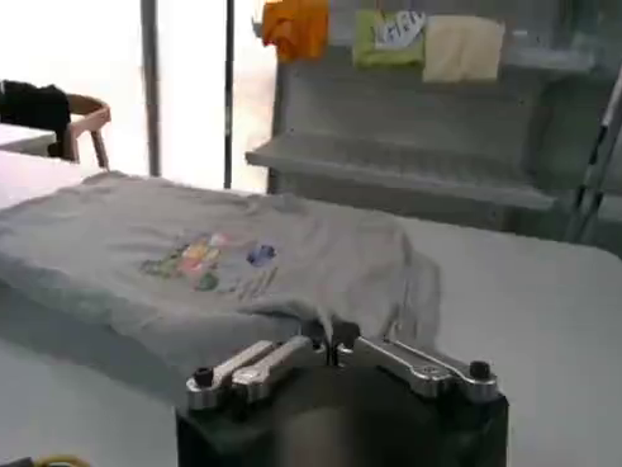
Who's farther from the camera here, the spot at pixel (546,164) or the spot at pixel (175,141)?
The spot at pixel (175,141)
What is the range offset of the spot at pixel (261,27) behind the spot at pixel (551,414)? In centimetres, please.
About 86.1 centimetres
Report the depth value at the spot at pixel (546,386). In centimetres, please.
About 35.1 centimetres
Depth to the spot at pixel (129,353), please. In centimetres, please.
About 34.1 centimetres
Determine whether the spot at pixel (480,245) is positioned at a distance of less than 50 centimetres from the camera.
Nope
